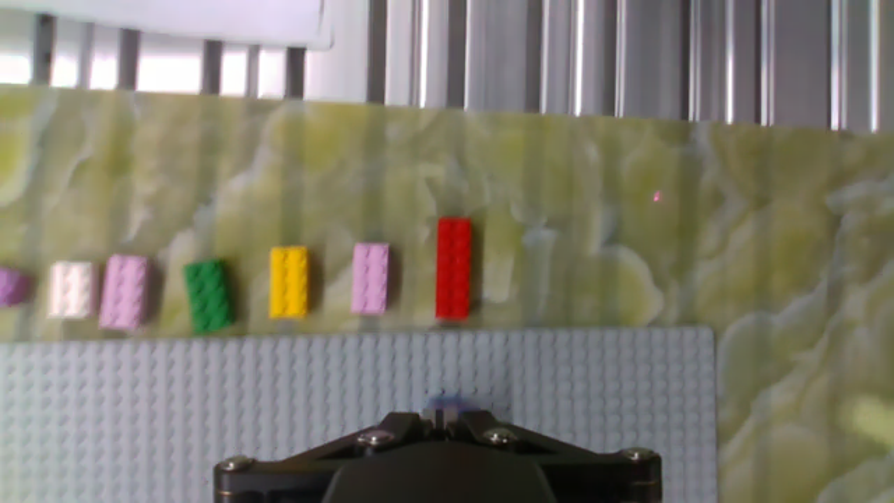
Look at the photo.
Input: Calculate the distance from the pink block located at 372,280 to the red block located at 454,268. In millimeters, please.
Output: About 39 millimeters.
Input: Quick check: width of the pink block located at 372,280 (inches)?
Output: About 0.6 inches.
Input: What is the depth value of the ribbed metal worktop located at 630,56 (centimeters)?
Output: About 32.1 centimeters.
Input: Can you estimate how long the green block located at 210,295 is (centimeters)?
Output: About 3.2 centimeters.
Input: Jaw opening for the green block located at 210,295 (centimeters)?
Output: About 1.8 centimeters.
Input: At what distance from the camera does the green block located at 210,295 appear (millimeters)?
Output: About 290 millimeters.
